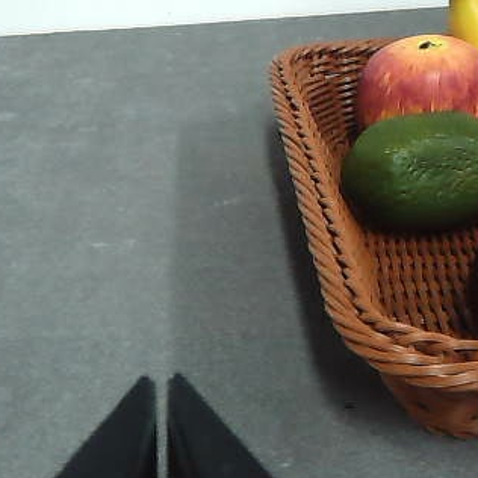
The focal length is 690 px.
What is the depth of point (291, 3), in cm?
70.0
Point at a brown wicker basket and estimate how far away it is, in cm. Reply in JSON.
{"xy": [391, 286], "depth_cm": 31.1}
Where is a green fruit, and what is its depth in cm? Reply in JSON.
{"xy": [431, 170], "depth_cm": 31.5}
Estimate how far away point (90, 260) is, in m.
0.361
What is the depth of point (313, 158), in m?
0.312
